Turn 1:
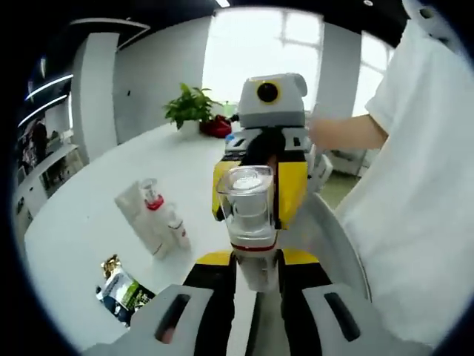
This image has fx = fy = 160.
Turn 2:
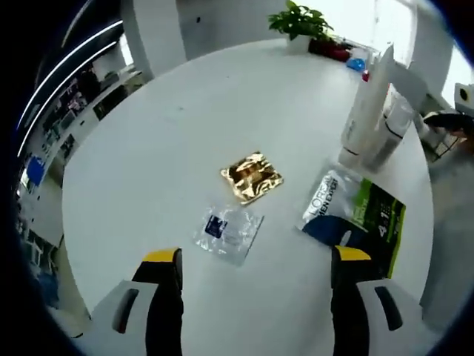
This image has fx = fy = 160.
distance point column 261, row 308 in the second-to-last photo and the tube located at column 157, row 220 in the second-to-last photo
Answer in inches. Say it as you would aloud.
Ten inches.
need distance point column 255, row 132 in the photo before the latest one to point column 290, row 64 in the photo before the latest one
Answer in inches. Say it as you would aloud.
Ninety-one inches.
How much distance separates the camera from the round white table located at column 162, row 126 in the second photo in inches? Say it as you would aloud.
Eleven inches.
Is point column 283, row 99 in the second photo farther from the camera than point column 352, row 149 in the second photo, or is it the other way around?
Point column 283, row 99 in the second photo.
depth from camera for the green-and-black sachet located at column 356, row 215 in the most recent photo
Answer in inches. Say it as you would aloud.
Six inches.
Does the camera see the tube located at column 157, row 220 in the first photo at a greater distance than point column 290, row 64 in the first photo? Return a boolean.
False
